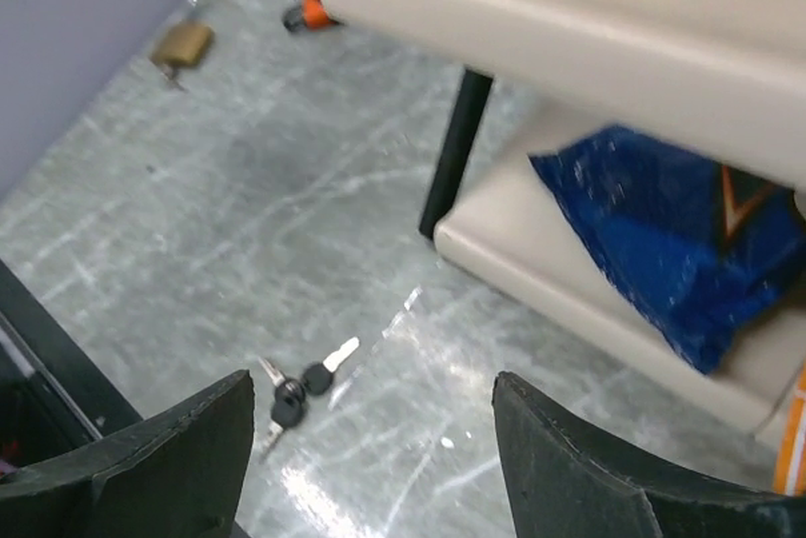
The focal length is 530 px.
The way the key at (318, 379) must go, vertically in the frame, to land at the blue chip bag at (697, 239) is up.
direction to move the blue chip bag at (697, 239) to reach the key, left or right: left
